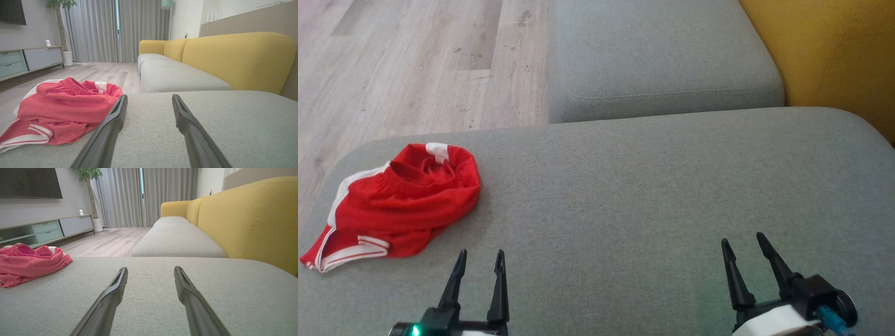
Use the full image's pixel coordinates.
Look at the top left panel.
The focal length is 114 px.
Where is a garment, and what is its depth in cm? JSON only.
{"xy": [58, 109], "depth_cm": 21.6}
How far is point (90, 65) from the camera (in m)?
3.009
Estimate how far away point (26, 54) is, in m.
1.615
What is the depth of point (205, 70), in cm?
111.5
